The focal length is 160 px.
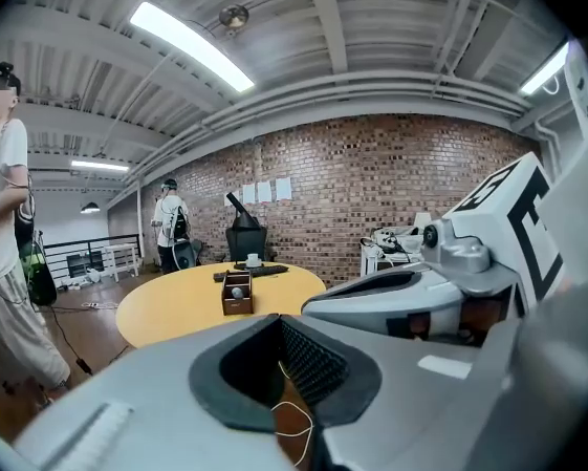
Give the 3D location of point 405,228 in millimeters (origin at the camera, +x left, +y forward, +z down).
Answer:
(-1192, 1535, -82)

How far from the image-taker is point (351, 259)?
1969 millimetres

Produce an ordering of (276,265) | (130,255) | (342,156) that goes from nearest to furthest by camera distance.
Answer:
(276,265) < (342,156) < (130,255)

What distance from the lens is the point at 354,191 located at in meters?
1.879

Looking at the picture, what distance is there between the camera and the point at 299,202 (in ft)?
6.868

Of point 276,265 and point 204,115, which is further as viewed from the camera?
point 204,115

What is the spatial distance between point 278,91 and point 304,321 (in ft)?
7.513

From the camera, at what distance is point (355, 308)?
3.44 inches

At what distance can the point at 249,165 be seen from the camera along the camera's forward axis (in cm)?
225.1

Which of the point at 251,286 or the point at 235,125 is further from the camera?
the point at 235,125

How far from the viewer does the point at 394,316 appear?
2.96 inches

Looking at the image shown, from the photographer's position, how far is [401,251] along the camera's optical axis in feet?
4.117

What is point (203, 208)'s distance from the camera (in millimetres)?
2616

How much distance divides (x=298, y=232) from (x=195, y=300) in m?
1.671

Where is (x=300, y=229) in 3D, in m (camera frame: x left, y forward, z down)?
(-0.085, 2.124, -0.085)

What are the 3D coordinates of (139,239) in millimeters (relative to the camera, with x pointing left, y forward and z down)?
(4343, 3294, 99)

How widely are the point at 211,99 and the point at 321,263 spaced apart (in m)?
2.730

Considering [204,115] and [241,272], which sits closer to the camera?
[241,272]

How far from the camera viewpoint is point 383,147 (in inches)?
67.64

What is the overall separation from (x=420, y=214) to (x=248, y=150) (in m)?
2.489

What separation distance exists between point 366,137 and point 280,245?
1841mm

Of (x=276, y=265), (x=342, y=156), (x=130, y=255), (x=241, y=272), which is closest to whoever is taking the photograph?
(x=241, y=272)

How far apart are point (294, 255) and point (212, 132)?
2.334 m
